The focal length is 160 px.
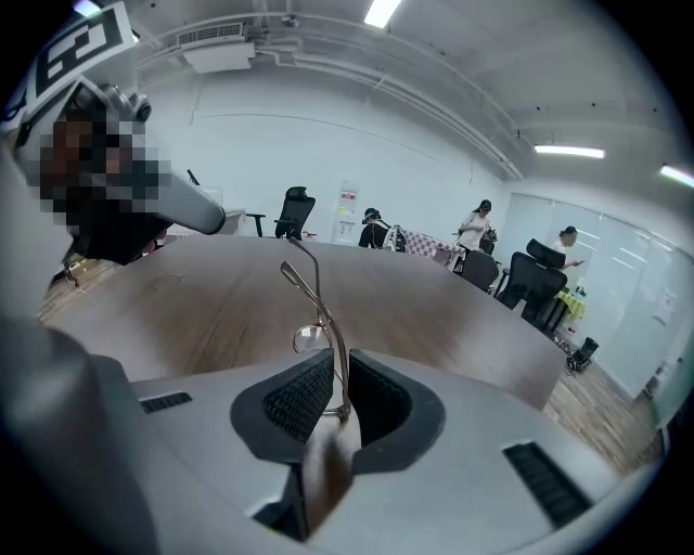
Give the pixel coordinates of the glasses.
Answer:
[313,296]

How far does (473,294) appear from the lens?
495 millimetres

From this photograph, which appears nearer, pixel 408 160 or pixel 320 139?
pixel 320 139

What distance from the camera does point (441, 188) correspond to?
8.357ft

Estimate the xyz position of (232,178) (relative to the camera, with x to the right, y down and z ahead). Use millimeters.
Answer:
(-1575, -1329, 1872)

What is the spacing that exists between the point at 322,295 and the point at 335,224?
2075mm

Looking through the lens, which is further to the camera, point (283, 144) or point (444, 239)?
point (444, 239)

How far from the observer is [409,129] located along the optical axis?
2.057 meters

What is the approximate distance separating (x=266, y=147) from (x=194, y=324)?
2.556 m

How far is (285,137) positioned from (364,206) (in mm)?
1530

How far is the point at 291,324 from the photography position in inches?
9.74

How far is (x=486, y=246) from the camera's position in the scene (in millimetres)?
3120

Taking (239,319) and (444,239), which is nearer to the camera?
(239,319)

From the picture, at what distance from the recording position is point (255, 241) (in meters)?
0.620

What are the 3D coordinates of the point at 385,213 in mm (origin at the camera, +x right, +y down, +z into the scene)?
(668, -957, 2523)

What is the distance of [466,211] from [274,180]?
360.4cm

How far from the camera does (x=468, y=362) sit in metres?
0.214

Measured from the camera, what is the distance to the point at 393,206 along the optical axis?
250.4cm
